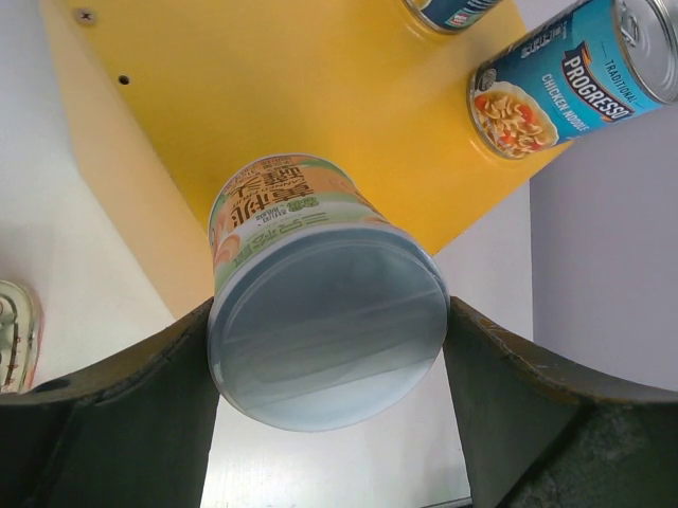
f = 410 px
Q: Depth difference? point column 465, row 301 vs. point column 134, row 430. Reply in plain English.
A: The distance from the camera to point column 465, row 301 exceeds that to point column 134, row 430 by 697 mm.
Q: Need depth of the small round pale-lidded can at column 318, row 318 from the camera. Reply in plain English.
A: Looking through the camera, the small round pale-lidded can at column 318, row 318 is about 118 mm away.
Q: Which is nearer to us in this shot, point column 196, row 272 or point column 108, row 223? Reply in plain English.
A: Of point column 108, row 223 and point column 196, row 272, the one nearer the lens is point column 196, row 272.
